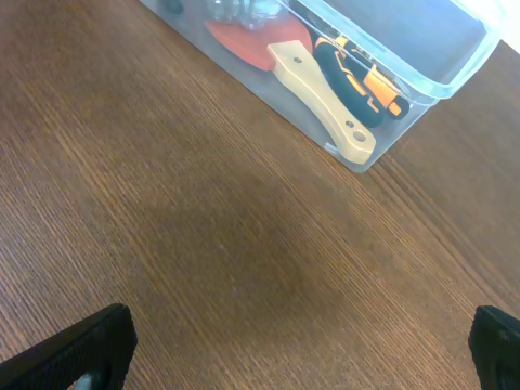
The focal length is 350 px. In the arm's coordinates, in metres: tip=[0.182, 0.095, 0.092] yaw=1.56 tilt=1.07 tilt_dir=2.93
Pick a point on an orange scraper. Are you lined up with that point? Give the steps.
Orange scraper: pixel (274, 48)
Where the gripper would land, going straight down: (228, 372)
Gap right in the picture ≈ 0.004 m
Gap up in the picture ≈ 0.247 m
Picture right, in the arm's axes = (cos(yaw), sin(yaw)) = (cos(1.56), sin(1.56)) = (0.011, 1.000)
Picture up, in the arm's axes = (-sin(yaw), cos(yaw)) = (-1.000, 0.011)
Move = gap right · picture right + gap up · picture up = 0.004 · (0.011, 1.000) + 0.247 · (-1.000, 0.011) = (-0.247, 0.007) m
Target = tip + move = (0.182, 0.095) + (-0.247, 0.007) = (-0.065, 0.102) m
Distance to move = √((-0.247)² + 0.007²) = 0.247 m
Lined up (within 0.02 m)? 0.247 ≥ 0.02, so no
